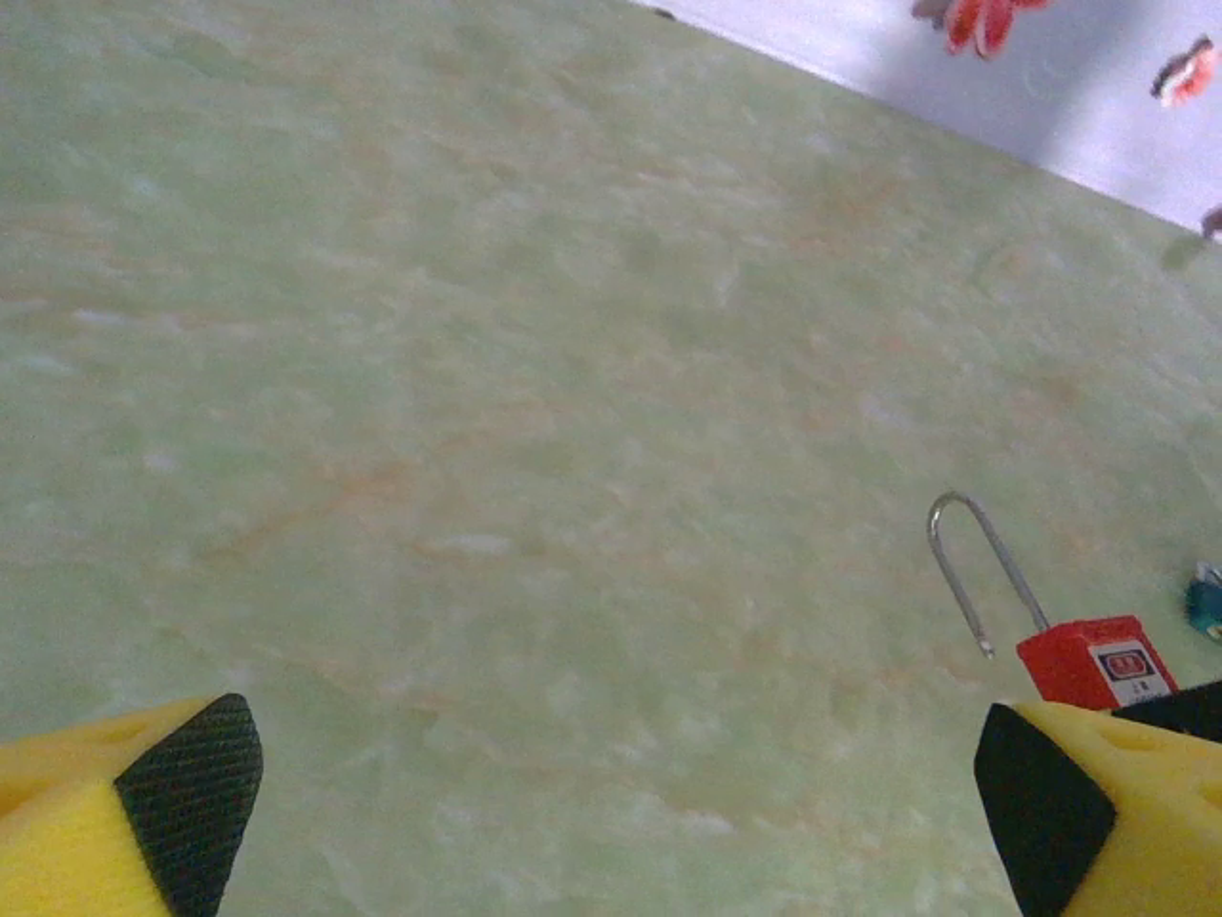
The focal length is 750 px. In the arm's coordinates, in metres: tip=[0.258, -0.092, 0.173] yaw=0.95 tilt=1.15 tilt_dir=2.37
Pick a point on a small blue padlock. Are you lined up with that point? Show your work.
Small blue padlock: pixel (1203, 600)
Going straight down, the gripper lands at: (438, 854)
Offset right in the picture ≈ 0.356 m
Offset up in the picture ≈ 0.132 m
Picture right, in the arm's axes = (cos(yaw), sin(yaw)) = (cos(0.95), sin(0.95)) = (0.582, 0.813)
Picture up, in the arm's axes = (-sin(yaw), cos(yaw)) = (-0.813, 0.582)
Move = offset right · picture right + offset up · picture up = 0.356 · (0.582, 0.813) + 0.132 · (-0.813, 0.582) = (0.100, 0.366) m
Goal = tip + move = (0.258, -0.092) + (0.100, 0.366) = (0.358, 0.274) m
Length of the move = √(0.100² + 0.366²) = 0.379 m
Lined up (within 0.02 m)? 0.379 ≥ 0.02, so no
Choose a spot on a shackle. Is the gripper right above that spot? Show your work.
Shackle: pixel (948, 497)
Going straight down, the gripper lands at: (438, 854)
Offset right in the picture ≈ 0.218 m
Offset up in the picture ≈ 0.167 m
Picture right, in the arm's axes = (cos(yaw), sin(yaw)) = (cos(0.95), sin(0.95)) = (0.582, 0.813)
Picture up, in the arm's axes = (-sin(yaw), cos(yaw)) = (-0.813, 0.582)
Move = offset right · picture right + offset up · picture up = 0.218 · (0.582, 0.813) + 0.167 · (-0.813, 0.582) = (-0.009, 0.274) m
Goal = tip + move = (0.258, -0.092) + (-0.009, 0.274) = (0.249, 0.182) m
Length of the move = √((-0.009)² + 0.274²) = 0.274 m
Lined up (within 0.02 m)? 0.274 ≥ 0.02, so no
